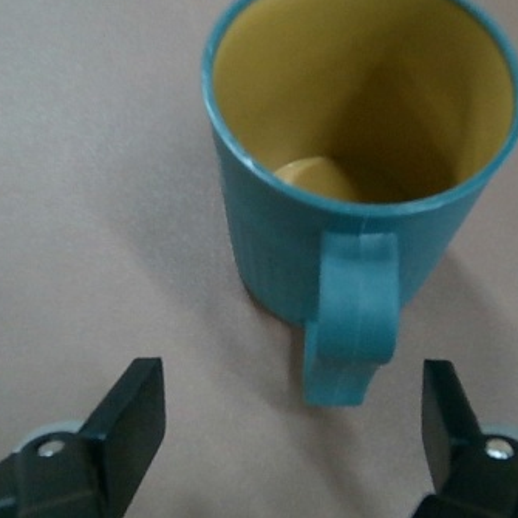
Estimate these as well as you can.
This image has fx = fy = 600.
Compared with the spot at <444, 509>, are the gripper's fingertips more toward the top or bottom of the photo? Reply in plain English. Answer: The gripper's fingertips are closer to the top edge than the spot at <444, 509>.
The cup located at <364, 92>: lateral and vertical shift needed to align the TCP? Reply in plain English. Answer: Slide 0.9 inches to the right and 3.5 inches up.
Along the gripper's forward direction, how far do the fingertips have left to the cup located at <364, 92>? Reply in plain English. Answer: The cup located at <364, 92> is 1.7 inches ahead.
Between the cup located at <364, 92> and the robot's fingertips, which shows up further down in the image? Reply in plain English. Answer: In the image, the robot's fingertips appear further down.
